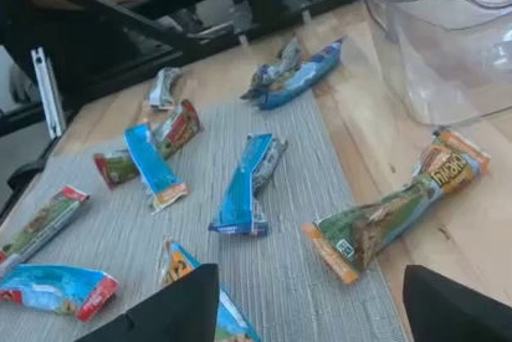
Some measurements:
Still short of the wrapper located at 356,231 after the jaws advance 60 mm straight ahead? Yes
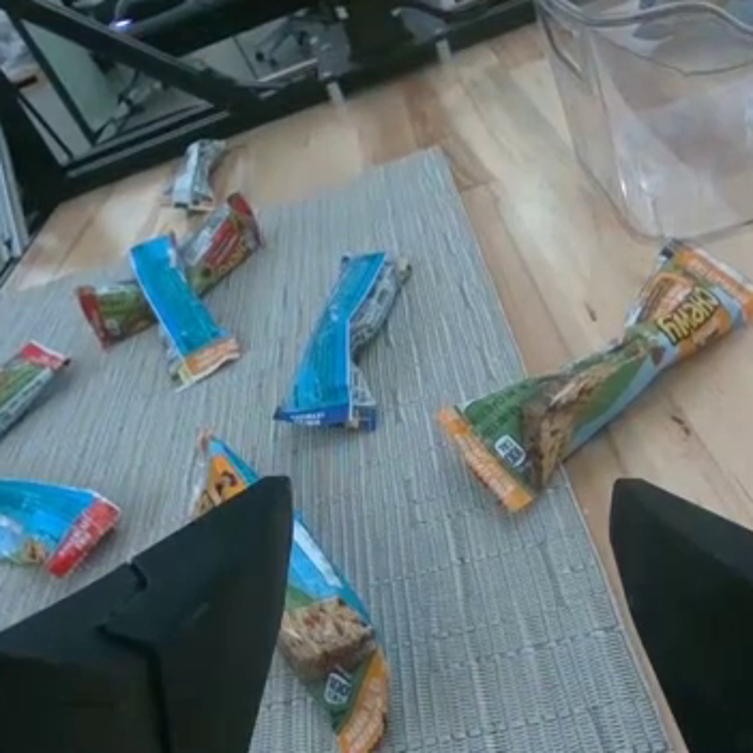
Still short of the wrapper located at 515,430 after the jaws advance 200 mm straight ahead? No
